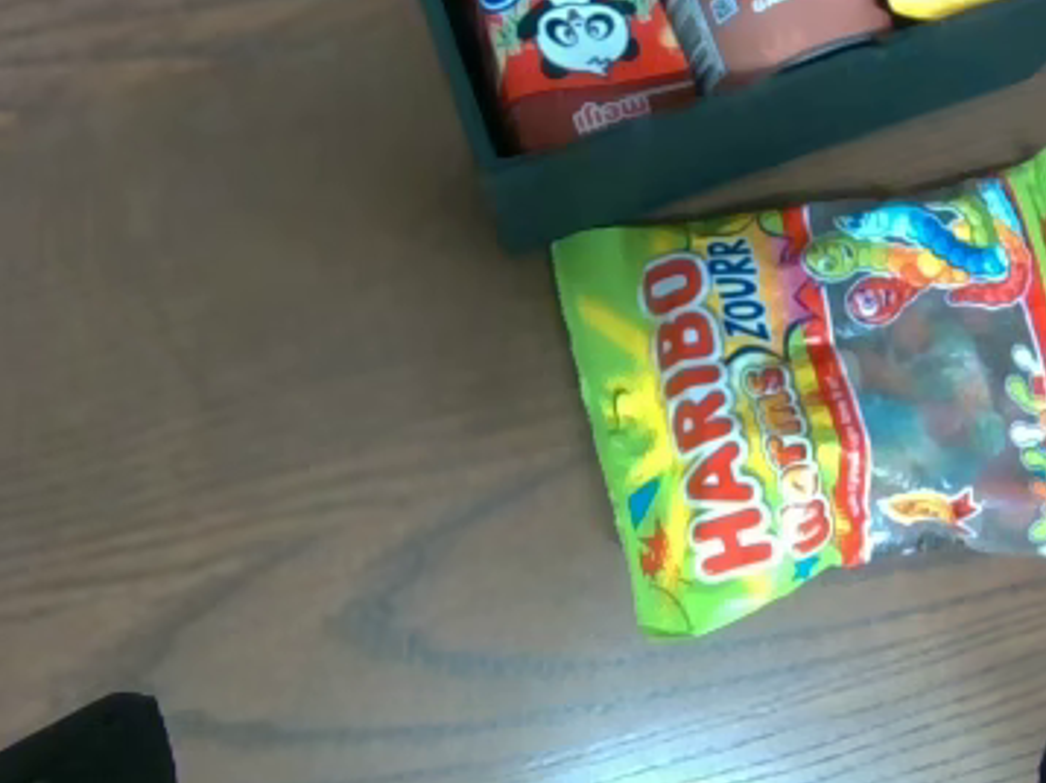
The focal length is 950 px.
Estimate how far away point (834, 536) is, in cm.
29.7
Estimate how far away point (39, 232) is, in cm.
34.2
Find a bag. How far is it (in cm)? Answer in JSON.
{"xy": [883, 398], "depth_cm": 29.9}
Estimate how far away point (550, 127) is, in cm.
28.8
